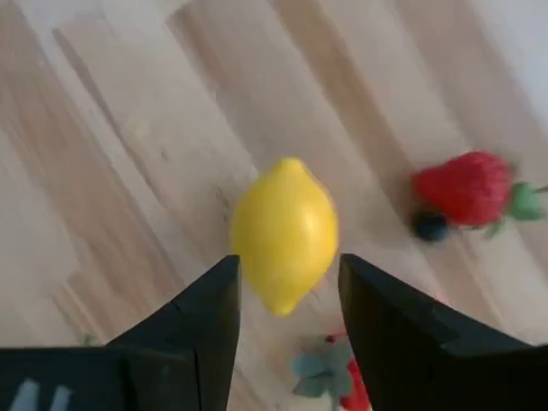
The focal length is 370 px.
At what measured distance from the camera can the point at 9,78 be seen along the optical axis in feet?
0.54

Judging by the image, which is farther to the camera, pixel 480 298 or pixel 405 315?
pixel 480 298

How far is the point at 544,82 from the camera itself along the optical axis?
0.570ft

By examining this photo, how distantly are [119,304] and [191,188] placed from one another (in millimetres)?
66

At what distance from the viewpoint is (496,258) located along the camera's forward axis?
180 mm

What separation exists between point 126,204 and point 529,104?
192 mm

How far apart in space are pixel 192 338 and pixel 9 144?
16.0 centimetres

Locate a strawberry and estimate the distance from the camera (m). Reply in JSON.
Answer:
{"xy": [469, 190], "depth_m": 0.149}

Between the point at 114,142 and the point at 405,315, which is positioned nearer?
the point at 405,315

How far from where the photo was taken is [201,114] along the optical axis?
0.554 feet

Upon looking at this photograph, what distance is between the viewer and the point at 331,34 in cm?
16.8

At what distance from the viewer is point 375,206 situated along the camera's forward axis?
0.577ft

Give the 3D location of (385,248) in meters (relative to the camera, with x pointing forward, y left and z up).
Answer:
(0.178, -0.052, -0.020)

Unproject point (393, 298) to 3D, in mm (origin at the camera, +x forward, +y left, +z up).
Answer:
(77, -24, -19)

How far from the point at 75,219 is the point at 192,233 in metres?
0.06

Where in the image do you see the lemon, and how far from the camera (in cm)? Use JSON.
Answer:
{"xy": [285, 233], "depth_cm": 13.3}

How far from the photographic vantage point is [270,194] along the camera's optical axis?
0.451 feet

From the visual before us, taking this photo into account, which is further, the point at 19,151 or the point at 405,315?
the point at 19,151

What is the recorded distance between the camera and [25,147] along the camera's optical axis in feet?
0.55
